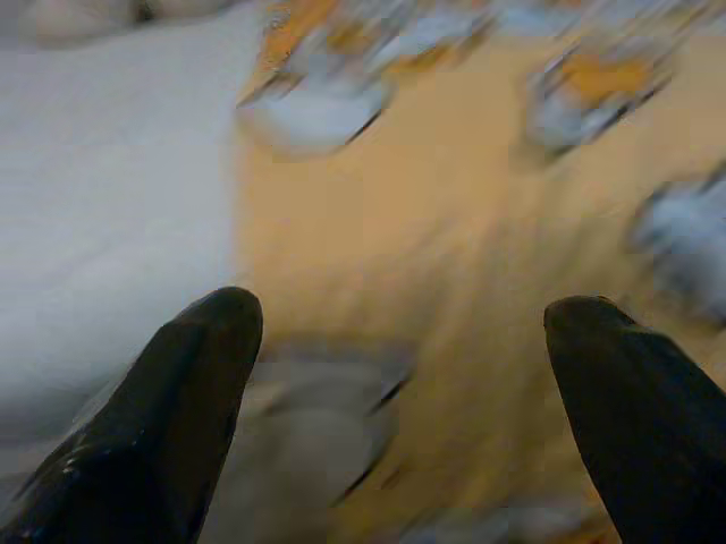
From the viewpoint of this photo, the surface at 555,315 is 9.7cm away.
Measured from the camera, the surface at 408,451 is 37.5cm away.
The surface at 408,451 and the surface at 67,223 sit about 36.9cm from each other.
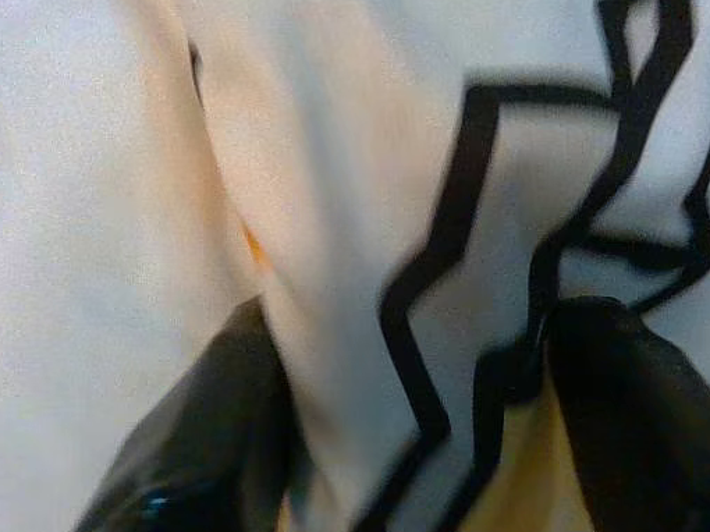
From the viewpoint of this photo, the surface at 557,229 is 8.0cm away.
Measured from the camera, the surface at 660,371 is 7.0cm away.
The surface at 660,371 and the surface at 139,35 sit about 9.8cm from each other.
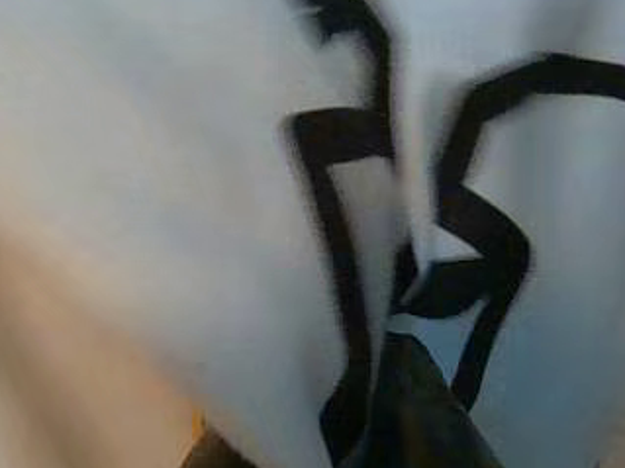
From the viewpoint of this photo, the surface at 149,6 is 7.4cm away.
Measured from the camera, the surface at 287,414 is 6.5cm away.
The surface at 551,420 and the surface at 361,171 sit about 5.5cm from each other.
